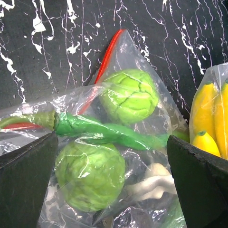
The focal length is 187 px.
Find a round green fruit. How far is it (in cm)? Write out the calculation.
Location: (89, 174)
Endpoints: (55, 175), (124, 179)
Size in pixels = √((124 − 55)² + (179 − 175)²) = 69 px
Physical size ≈ 6.7 cm
Depth = focal length × physical size ÷ size in pixels = 187 × 6.7 ÷ 69 = 18.2 cm
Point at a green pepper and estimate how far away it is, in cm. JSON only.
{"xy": [102, 130], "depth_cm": 17.7}
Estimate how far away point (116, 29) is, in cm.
27.2
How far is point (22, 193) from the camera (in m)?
0.10
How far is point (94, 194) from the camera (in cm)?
16.6
